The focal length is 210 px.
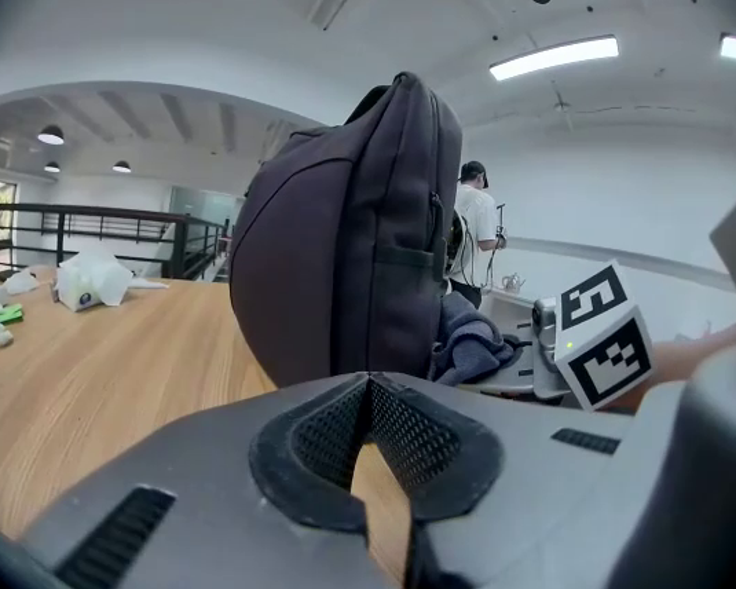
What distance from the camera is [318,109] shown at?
1622 mm

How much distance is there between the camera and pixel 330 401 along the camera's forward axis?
0.275 ft

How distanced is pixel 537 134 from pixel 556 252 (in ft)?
5.72

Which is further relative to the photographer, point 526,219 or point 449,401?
point 526,219

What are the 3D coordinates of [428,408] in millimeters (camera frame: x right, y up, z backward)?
(24, -45, -76)

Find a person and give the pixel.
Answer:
[479, 218]

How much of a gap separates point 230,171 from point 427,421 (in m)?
6.54

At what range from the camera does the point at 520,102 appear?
172.3cm

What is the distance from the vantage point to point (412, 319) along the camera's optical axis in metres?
0.17

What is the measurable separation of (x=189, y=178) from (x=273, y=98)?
4575mm

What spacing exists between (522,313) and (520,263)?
758 mm

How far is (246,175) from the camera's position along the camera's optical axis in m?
4.63

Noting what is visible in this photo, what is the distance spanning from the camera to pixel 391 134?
146mm

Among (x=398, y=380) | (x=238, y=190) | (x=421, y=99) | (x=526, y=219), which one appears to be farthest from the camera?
(x=238, y=190)

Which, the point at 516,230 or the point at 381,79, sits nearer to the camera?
the point at 381,79

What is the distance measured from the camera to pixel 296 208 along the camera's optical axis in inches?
6.17

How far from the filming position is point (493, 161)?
8.514 ft

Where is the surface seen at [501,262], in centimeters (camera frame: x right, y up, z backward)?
(202.6, 45.4, -281.2)
